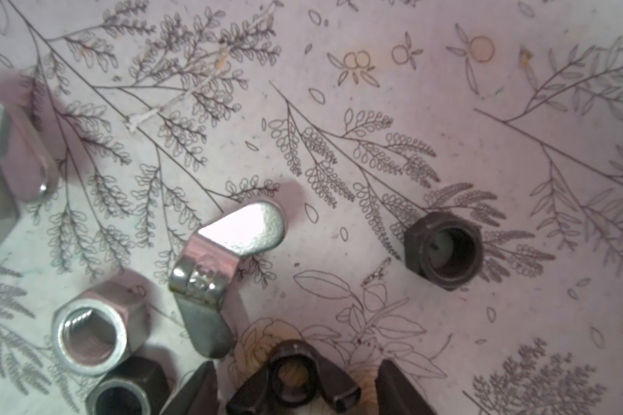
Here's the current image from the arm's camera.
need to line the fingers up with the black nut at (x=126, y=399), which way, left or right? left
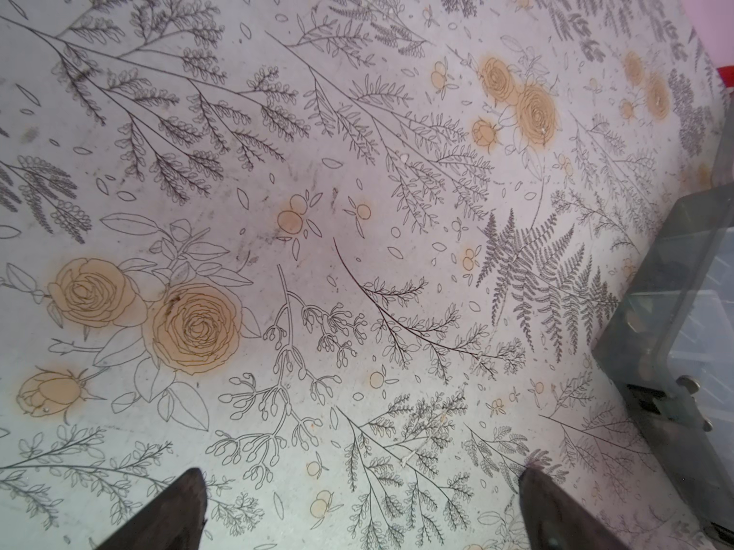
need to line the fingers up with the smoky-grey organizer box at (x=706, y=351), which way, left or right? right
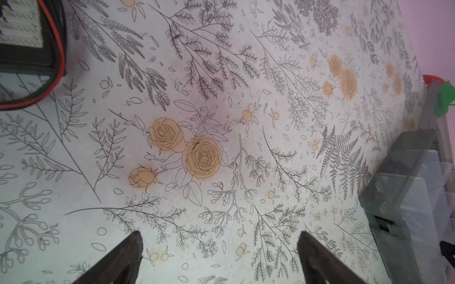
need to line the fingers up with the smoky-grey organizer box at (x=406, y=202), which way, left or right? right
